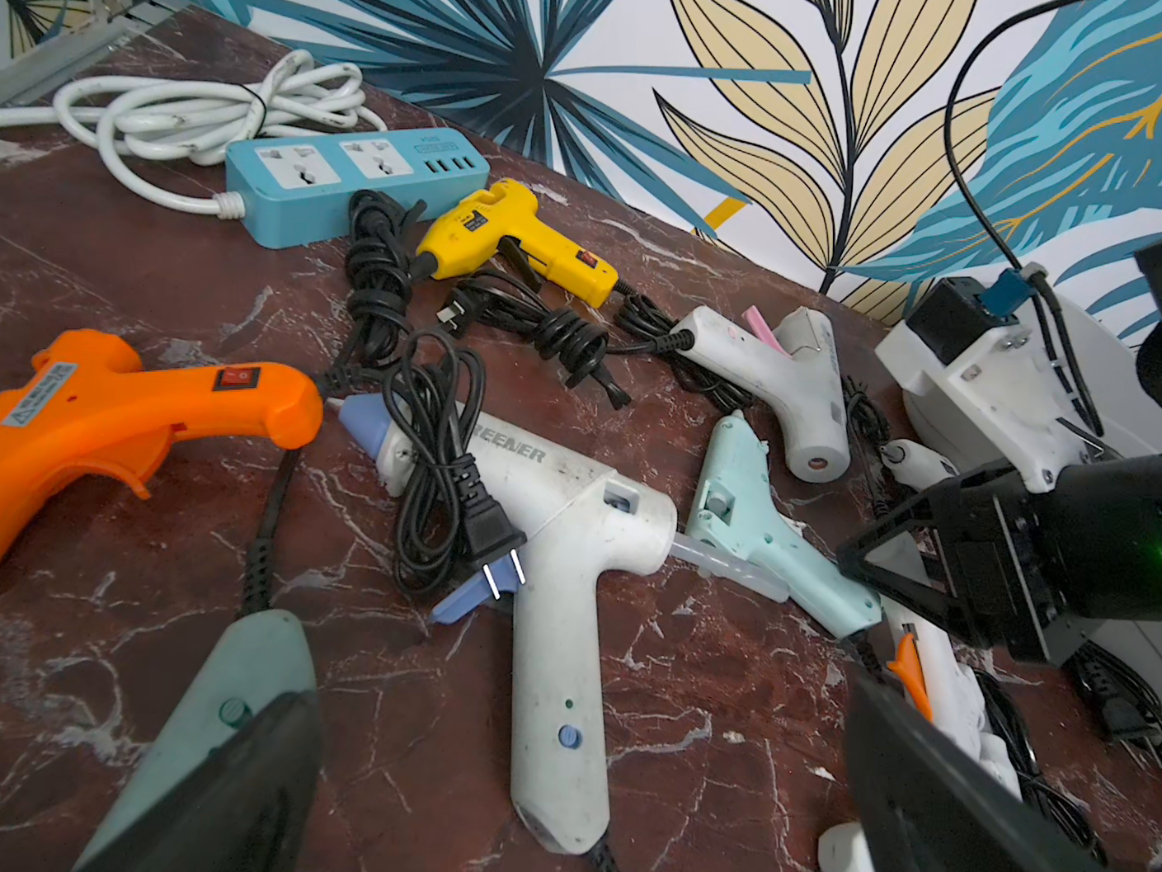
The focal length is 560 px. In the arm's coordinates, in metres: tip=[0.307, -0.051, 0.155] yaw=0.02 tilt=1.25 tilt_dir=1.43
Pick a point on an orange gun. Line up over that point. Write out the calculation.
Orange gun: pixel (97, 415)
Where the gripper would land: (400, 827)
Error right in the image ≈ -0.135 m
Error up in the image ≈ 0.102 m
Image right, in the arm's axes = (cos(yaw), sin(yaw)) = (cos(0.02), sin(0.02)) = (1.000, 0.020)
Image up, in the arm's axes = (-sin(yaw), cos(yaw)) = (-0.020, 1.000)
Move = error right × image right + error up × image up = -0.135 × (1.000, 0.020) + 0.102 × (-0.020, 1.000) = (-0.137, 0.099) m
New position = tip + move = (0.307, -0.051) + (-0.137, 0.099) = (0.170, 0.048) m
Length of the move = √((-0.137)² + 0.099²) = 0.169 m
Lined up already (within 0.02 m)? 0.169 ≥ 0.02, so no
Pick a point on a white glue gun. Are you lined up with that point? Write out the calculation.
White glue gun: pixel (597, 521)
Where the gripper would land: (400, 827)
Error right in the image ≈ 0.057 m
Error up in the image ≈ 0.104 m
Image right, in the arm's axes = (cos(yaw), sin(yaw)) = (cos(0.02), sin(0.02)) = (1.000, 0.020)
Image up, in the arm's axes = (-sin(yaw), cos(yaw)) = (-0.020, 1.000)
Move = error right × image right + error up × image up = 0.057 × (1.000, 0.020) + 0.104 × (-0.020, 1.000) = (0.055, 0.105) m
New position = tip + move = (0.307, -0.051) + (0.055, 0.105) = (0.362, 0.054) m
Length of the move = √(0.055² + 0.105²) = 0.119 m
Lined up (within 0.02 m)? 0.119 ≥ 0.02, so no
